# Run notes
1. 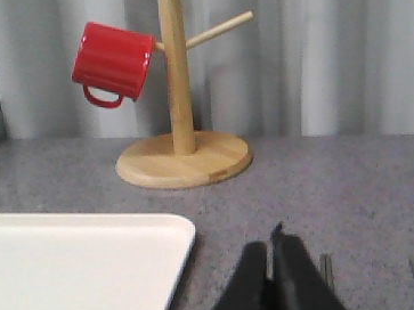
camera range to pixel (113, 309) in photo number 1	15.9 in.
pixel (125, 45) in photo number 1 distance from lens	22.2 in.
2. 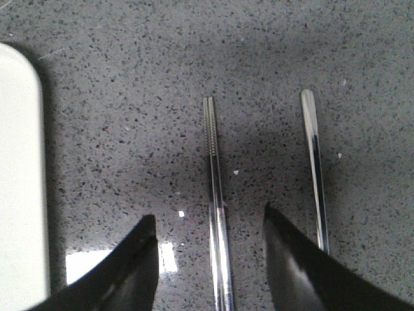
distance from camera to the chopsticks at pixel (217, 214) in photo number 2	8.3 in.
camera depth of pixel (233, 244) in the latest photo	8.4 in.
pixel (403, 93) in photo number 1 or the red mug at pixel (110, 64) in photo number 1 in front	The red mug at pixel (110, 64) in photo number 1.
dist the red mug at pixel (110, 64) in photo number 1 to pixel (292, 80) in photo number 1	9.5 in.
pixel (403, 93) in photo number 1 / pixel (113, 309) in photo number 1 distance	17.6 in.
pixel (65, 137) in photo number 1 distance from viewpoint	29.6 in.
